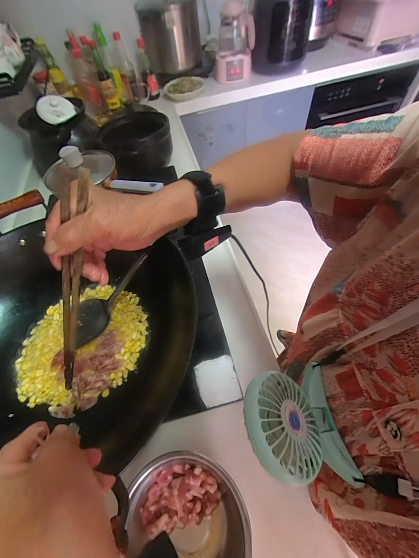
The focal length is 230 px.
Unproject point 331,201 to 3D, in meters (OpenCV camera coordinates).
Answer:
(0.125, -0.078, 0.246)

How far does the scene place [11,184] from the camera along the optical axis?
31.04 inches

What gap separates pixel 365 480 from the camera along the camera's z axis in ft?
0.568

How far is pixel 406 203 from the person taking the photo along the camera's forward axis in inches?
7.21

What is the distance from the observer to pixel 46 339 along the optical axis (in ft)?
1.392

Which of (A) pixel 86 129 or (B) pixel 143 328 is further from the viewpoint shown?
(A) pixel 86 129

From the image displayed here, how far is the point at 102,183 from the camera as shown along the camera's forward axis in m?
0.582

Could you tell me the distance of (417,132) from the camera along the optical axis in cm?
17.8

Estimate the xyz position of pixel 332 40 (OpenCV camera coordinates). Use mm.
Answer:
(602, -1171, 1204)

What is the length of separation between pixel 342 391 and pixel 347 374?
18 mm

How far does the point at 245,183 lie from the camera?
271mm

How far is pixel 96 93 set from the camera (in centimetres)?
105.4

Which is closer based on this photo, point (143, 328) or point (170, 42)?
point (143, 328)

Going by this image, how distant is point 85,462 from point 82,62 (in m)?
1.338

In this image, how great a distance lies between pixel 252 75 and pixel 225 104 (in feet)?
0.518

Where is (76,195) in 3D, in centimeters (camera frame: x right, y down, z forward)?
(-11.6, -7.2, 20.3)

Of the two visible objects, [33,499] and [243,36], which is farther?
[243,36]

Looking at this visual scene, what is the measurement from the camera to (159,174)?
78.5 centimetres

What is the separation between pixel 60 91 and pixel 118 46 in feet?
1.085

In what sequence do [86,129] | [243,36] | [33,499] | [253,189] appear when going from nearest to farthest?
1. [33,499]
2. [253,189]
3. [86,129]
4. [243,36]

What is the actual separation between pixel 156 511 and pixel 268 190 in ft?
1.543

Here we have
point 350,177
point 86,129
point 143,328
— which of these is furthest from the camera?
point 86,129

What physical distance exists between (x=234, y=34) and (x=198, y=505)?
1.652m
